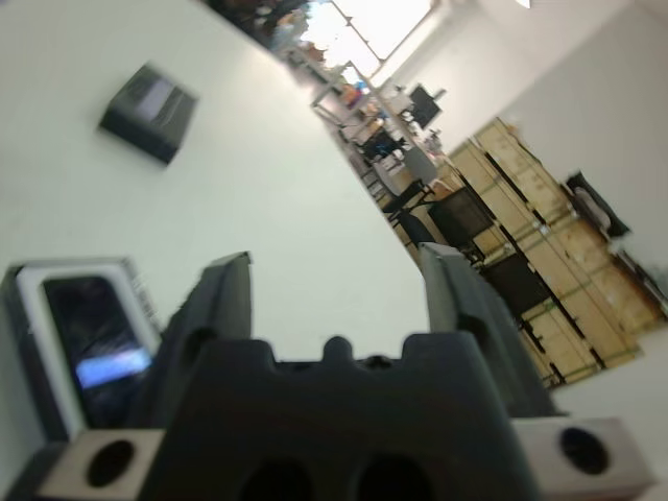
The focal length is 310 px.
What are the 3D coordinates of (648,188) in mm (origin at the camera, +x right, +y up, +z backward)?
(2313, 604, -2303)

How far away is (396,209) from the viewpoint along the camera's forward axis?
2408 millimetres

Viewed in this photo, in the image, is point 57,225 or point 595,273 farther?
point 595,273

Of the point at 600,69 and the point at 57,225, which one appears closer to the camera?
the point at 57,225

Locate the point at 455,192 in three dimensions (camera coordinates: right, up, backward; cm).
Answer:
(92.2, 62.7, -258.5)

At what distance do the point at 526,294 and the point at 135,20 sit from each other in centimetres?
250.0

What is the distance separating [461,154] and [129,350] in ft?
10.68

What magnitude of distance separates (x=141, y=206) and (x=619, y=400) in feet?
9.40

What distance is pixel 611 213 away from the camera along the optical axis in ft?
7.51

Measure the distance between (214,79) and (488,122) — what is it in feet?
10.08

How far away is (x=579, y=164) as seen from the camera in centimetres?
252.6

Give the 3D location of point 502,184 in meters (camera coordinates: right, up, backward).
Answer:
(1.385, 0.734, -2.724)

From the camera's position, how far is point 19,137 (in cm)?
18.1

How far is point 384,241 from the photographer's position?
1.900 feet

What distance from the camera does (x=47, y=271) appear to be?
0.439 ft

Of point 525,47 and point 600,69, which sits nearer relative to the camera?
point 600,69

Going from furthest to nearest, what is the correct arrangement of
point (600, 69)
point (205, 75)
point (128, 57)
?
point (600, 69), point (205, 75), point (128, 57)

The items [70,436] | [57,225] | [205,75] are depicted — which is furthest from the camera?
[205,75]

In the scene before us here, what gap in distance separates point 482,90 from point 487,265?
2051mm

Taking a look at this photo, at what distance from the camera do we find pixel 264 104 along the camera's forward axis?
1.757ft

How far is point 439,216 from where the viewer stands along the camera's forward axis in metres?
2.54

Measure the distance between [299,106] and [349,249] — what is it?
1.378 feet

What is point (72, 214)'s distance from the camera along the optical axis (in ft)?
0.59
